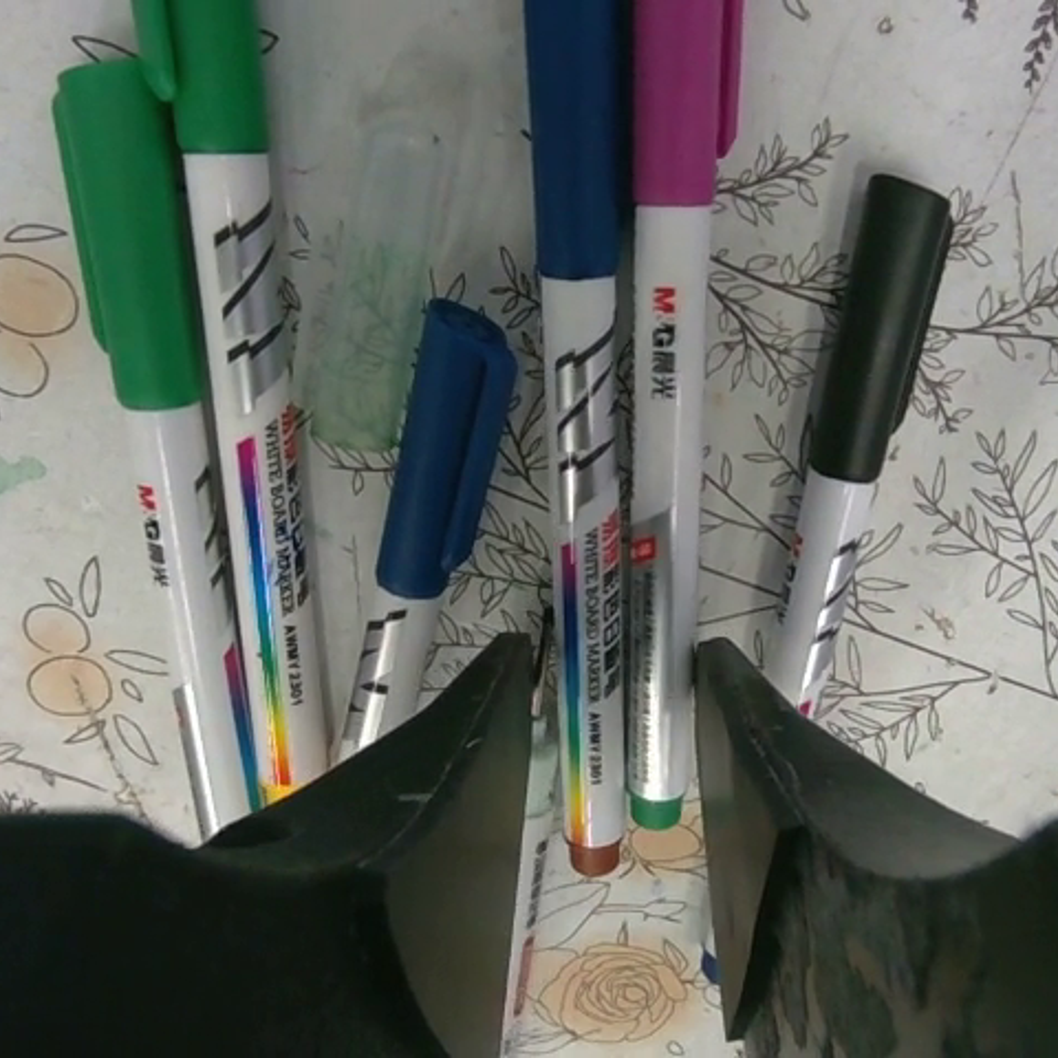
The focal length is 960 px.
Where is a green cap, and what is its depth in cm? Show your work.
Position in the image: (106, 111)
Edges: (102, 62), (165, 409)
Apparent size = √((165 - 102)² + (409 - 62)²) = 353 px
Physical size ≈ 4.1 cm
Depth = focal length · physical size / apparent size = 960 · 4.1 / 353 = 11.2 cm
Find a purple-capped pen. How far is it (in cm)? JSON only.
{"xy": [677, 274], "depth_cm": 12.4}
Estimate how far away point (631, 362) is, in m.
0.14
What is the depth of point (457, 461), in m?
0.13
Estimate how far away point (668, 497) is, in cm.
13.7
